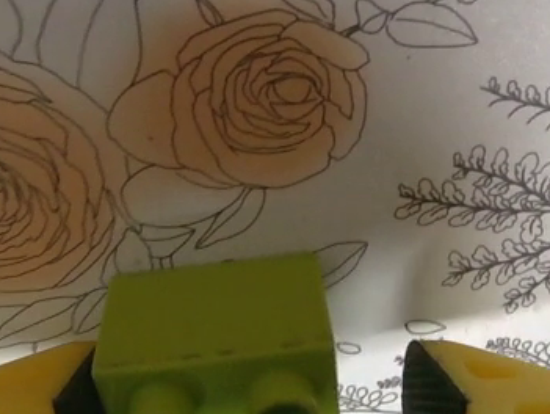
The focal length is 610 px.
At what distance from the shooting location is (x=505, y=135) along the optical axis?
8.6 centimetres

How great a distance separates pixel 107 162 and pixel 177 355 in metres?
0.027

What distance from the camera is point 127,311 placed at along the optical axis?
8.8 cm

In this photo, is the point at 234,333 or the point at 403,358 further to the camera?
the point at 403,358

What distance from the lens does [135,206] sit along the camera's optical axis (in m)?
0.087

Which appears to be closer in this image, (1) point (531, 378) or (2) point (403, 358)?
(1) point (531, 378)

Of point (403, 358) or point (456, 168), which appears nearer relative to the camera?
point (456, 168)

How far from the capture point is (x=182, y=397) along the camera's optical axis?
8.0 centimetres

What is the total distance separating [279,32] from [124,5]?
0.063 feet

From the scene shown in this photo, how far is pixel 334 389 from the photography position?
8.3cm

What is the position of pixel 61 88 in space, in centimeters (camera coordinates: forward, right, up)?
(7.6, -2.7, 1.5)

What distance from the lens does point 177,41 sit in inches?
2.92

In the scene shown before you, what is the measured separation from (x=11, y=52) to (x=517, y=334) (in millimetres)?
93

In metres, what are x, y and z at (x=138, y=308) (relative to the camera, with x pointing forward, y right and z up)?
(0.088, -0.019, -0.014)

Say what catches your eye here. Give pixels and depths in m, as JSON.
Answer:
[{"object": "lime green lego", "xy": [218, 395], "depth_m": 0.082}]

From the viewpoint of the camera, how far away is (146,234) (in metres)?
0.090

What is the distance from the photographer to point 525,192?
0.092m
